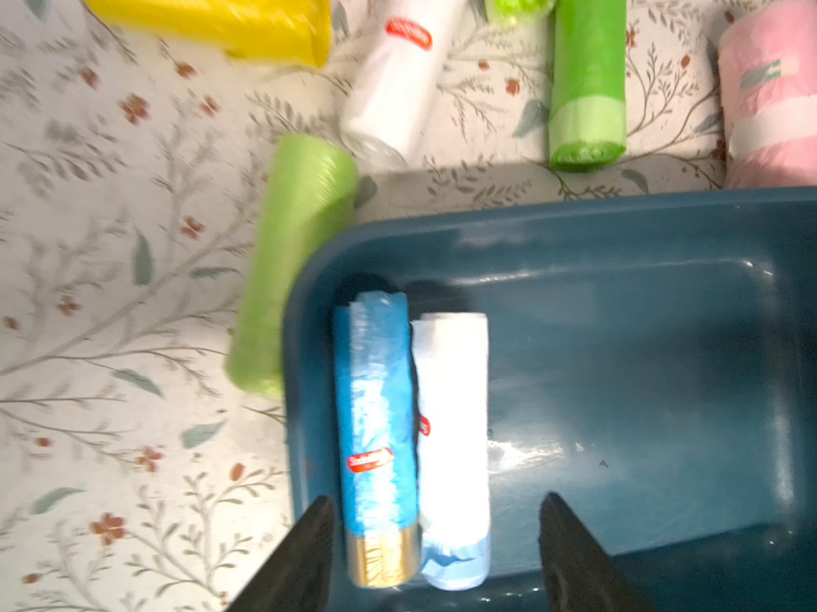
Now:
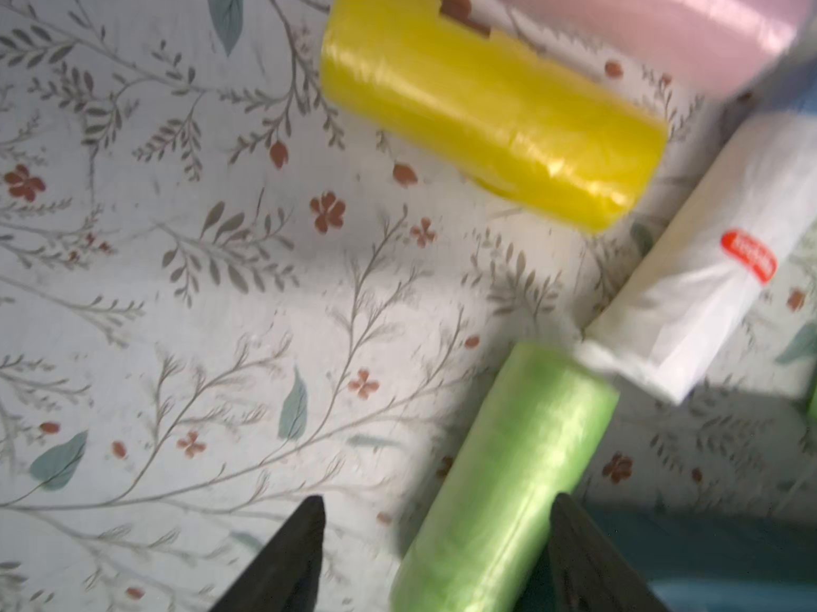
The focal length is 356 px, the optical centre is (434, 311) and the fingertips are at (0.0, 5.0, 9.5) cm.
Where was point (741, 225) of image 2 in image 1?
[395, 13]
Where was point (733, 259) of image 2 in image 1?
[394, 36]
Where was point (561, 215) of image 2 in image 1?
[283, 56]
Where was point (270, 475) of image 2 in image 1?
[134, 317]
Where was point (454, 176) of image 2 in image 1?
[221, 61]
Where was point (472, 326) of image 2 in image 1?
[264, 164]
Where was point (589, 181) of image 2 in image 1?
[268, 12]
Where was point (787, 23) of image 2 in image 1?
out of view
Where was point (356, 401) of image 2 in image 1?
[189, 242]
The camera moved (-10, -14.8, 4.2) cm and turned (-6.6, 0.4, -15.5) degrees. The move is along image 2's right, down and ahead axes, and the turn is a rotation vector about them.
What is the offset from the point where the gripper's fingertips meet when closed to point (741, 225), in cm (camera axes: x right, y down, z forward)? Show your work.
In image 1: (395, 13)
Lens distortion: small, but non-square pixels can throw off triangulation
Depth by eye: about 14.0 cm
Right of the camera: about 12.1 cm
Down from the camera: about -3.2 cm
From the fingertips = (right, down, depth) - fingertips = (12.1, -3.2, 14.0) - (0.0, 5.0, 9.5) = (12.1, -8.2, 4.5) cm
Between the fingers? no
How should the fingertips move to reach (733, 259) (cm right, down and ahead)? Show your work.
In image 1: (394, 36)
Lens distortion: small, but non-square pixels can throw off triangulation
Depth by eye: about 14.0 cm
Right of the camera: about 11.8 cm
Down from the camera: about -1.9 cm
From the fingertips = (right, down, depth) - fingertips = (11.8, -1.9, 14.0) - (0.0, 5.0, 9.5) = (11.8, -6.9, 4.5) cm
Between the fingers? no
